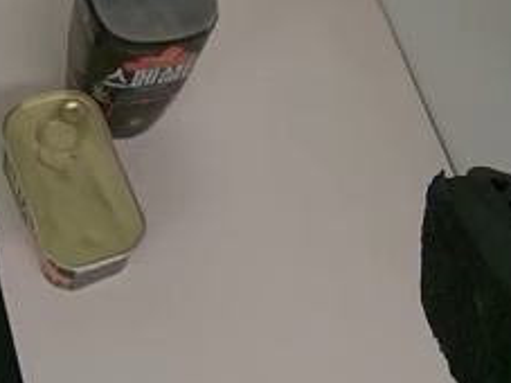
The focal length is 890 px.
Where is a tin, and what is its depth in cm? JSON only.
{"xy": [73, 190], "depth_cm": 47.5}
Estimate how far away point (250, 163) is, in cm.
55.9
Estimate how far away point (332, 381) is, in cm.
50.7
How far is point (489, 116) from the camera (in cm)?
55.3
